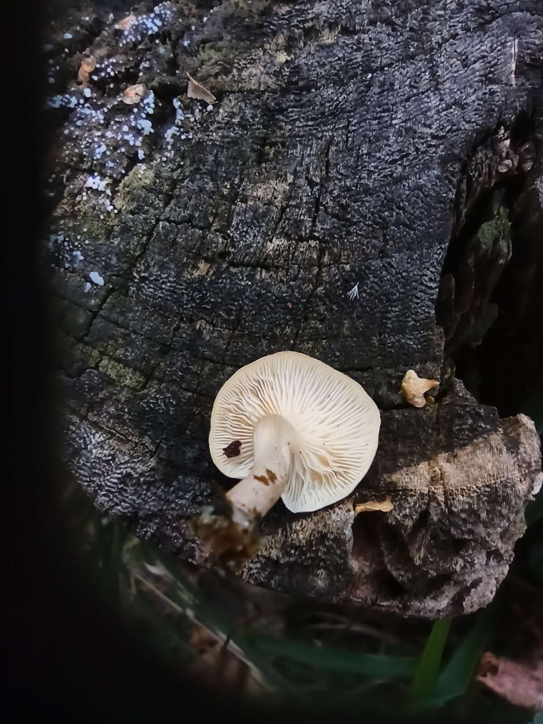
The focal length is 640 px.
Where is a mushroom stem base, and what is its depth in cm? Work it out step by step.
Location: (228, 534)
Opposite edges: (193, 521), (261, 546)
Apparent span = √((261 - 193)² + (546 - 521)²) = 72 px
Actual span ≈ 1.8 cm
Depth = focal length × actual span / apparent span = 640 × 1.8 / 72 = 16.0 cm
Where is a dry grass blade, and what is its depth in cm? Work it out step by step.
Location: (211, 644)
Opposite edges: (144, 564), (254, 692)
Apparent span = √((254 - 144)² + (692 - 564)²) = 169 px
Actual span ≈ 6.6 cm
Depth = focal length × actual span / apparent span = 640 × 6.6 / 169 = 25.0 cm
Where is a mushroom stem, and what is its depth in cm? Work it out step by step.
Location: (253, 492)
Opposite edges: (218, 555), (289, 422)
Apparent span = √((289 - 218)² + (555 - 422)²) = 151 px
Actual span ≈ 4.1 cm
Depth = focal length × actual span / apparent span = 640 × 4.1 / 151 = 17.4 cm
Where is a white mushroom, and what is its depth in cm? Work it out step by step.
Location: (288, 441)
Opposite edges: (203, 540), (344, 375)
Apparent span = √((344 - 203)² + (540 - 375)²) = 217 px
Actual span ≈ 6.4 cm
Depth = focal length × actual span / apparent span = 640 × 6.4 / 217 = 18.9 cm
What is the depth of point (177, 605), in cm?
25.9
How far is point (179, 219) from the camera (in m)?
0.197
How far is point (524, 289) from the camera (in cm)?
22.3
